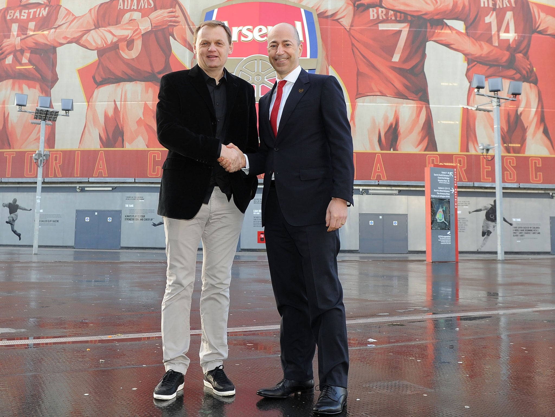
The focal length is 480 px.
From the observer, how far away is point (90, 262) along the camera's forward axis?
1248 cm

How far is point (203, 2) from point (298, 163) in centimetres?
2447

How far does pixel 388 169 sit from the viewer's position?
23.1m

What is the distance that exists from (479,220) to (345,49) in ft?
35.1

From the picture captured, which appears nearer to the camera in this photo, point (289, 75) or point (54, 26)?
point (289, 75)

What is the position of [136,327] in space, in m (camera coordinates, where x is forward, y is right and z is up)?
(4.20, -1.24, -1.05)

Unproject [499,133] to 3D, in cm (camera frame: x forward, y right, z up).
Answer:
(1766, 822, 276)

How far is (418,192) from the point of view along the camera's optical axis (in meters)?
23.4

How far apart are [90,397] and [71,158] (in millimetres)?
23374

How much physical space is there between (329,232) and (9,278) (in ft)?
25.1

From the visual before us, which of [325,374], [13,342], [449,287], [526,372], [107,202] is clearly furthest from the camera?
[107,202]

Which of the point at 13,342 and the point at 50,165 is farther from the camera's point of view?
the point at 50,165

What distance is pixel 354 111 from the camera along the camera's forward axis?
23312mm

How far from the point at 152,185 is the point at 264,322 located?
19.6 m

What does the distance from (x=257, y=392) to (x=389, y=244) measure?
2121 centimetres

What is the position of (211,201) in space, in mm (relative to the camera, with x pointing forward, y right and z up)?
(2574, -354, 36)

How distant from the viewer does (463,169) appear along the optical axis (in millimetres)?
23531

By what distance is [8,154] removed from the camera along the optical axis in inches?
944

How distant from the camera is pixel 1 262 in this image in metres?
12.0

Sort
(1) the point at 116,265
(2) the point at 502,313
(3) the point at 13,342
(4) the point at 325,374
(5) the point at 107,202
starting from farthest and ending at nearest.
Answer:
(5) the point at 107,202 > (1) the point at 116,265 > (2) the point at 502,313 > (3) the point at 13,342 > (4) the point at 325,374

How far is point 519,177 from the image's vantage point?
23891 mm

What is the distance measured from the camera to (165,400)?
7.39ft

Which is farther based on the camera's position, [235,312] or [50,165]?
[50,165]
